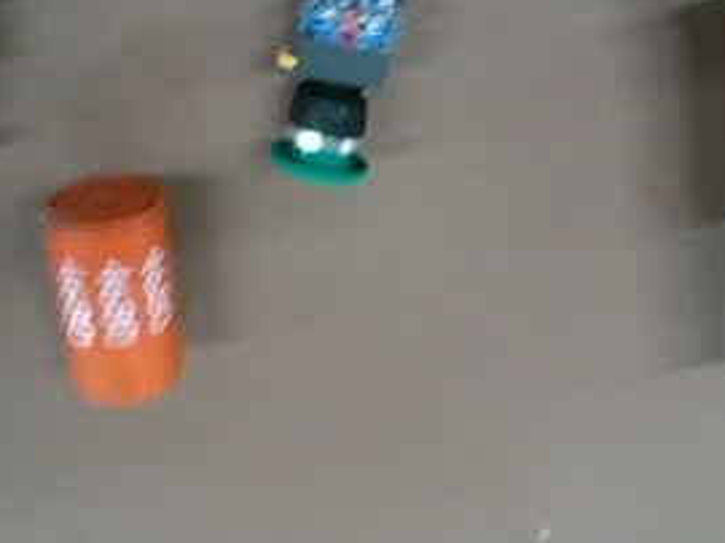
> What distance is the spot at column 608, row 235 from the camera at?
~43.4 centimeters
> closer one? the spot at column 503, row 286 / the spot at column 304, row 44
The spot at column 304, row 44
> So is the spot at column 30, row 423 further from the camera than 30 centimeters, would you say?
Yes
